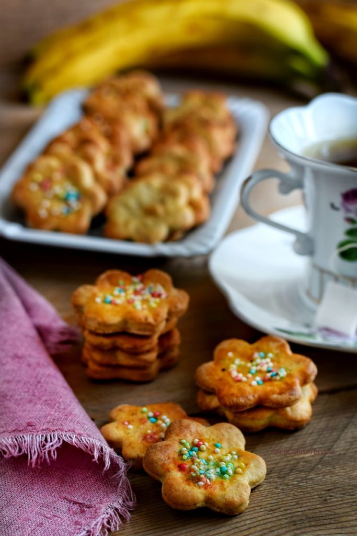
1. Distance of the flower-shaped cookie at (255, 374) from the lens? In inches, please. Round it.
~19 inches
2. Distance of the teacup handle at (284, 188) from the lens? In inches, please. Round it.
~21 inches
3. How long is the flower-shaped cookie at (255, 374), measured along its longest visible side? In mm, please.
~54 millimeters
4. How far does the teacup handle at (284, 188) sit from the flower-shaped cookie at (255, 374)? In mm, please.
~101 millimeters
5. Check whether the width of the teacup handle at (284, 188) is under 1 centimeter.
no
